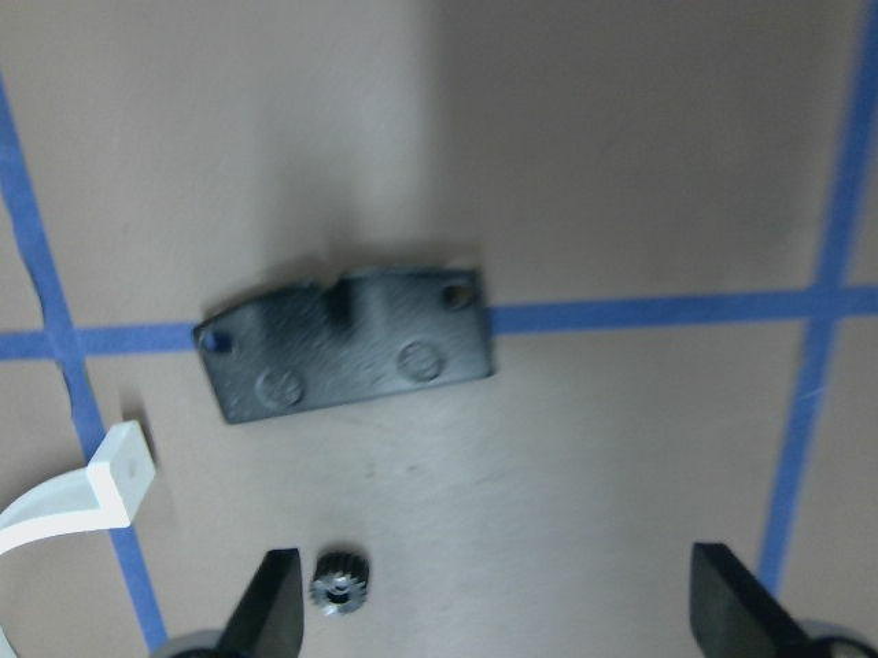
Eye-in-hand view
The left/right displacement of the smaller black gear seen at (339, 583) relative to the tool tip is 5.6 cm to the left.
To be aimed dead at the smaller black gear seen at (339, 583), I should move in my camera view down.
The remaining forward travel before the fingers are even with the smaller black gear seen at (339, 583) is 9.7 cm.
